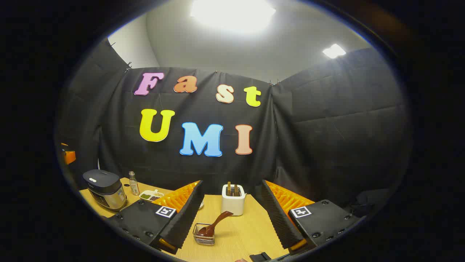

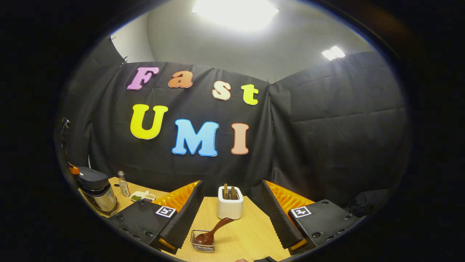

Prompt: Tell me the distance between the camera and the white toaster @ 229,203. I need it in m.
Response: 0.458

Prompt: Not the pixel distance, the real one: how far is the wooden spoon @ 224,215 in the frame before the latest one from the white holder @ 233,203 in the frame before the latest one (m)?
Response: 0.216

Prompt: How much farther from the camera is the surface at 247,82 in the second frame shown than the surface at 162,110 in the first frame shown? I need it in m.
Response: 0.354

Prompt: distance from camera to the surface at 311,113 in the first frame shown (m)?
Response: 0.788

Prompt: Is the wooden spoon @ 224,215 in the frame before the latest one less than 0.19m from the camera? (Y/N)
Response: N

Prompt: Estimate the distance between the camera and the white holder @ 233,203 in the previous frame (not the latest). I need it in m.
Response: 0.504

